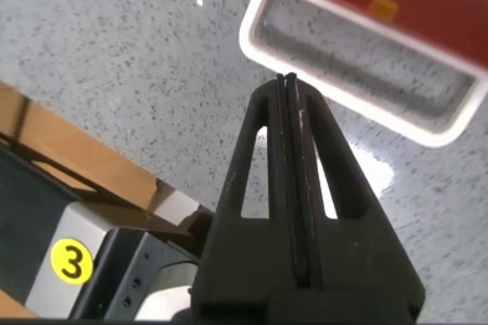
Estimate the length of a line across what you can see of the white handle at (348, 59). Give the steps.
True span ≈ 14.9 cm
Endpoints: (246, 13), (472, 116)
Apparent span = √((472 − 246)² + (116 − 13)²) = 248 px
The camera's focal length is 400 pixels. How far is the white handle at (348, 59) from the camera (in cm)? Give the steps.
Depth = focal length × true span / apparent span = 400 × 14.9 / 248 = 24.0 cm
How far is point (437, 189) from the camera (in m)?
0.279
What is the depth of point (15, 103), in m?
1.292
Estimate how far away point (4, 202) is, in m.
0.427
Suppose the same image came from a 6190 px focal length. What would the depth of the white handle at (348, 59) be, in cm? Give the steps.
Depth = focal length × true span / apparent span = 6190 × 14.9 / 248 = 371.9 cm
